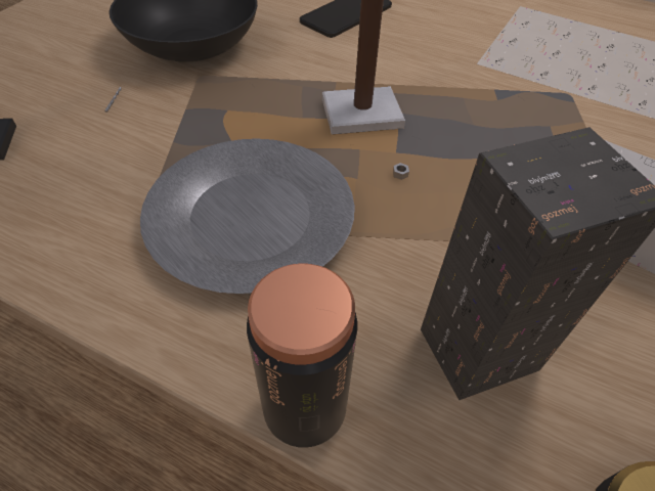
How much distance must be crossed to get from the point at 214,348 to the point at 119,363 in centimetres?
7.6

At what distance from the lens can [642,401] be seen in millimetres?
388

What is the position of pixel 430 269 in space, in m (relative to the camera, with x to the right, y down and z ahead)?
(0.097, 0.023, 0.465)

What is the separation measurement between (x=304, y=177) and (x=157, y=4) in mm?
412

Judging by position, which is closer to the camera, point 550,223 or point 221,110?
point 550,223

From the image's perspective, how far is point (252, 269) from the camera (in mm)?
448

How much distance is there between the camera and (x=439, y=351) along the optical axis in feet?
1.30

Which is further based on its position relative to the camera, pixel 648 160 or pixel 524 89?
pixel 524 89

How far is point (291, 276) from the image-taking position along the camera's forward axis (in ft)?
0.91

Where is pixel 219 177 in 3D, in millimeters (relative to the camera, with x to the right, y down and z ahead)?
(-115, -73, 529)

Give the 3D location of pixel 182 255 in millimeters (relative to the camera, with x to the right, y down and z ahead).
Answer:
(-133, 9, 454)

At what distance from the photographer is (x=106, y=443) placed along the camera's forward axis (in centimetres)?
97.4

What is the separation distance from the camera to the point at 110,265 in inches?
18.10

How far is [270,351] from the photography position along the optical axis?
0.26 m

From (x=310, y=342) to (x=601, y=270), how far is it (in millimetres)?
173

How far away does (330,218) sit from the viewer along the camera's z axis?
1.600 ft

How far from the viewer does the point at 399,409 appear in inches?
14.93

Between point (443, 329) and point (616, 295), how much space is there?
191mm

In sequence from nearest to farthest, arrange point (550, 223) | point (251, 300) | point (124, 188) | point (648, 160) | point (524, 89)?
point (550, 223)
point (251, 300)
point (648, 160)
point (124, 188)
point (524, 89)

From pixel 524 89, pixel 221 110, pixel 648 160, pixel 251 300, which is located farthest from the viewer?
pixel 524 89

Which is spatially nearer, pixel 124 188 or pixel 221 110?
pixel 124 188

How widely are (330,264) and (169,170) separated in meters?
0.20

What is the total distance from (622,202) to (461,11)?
65.6cm
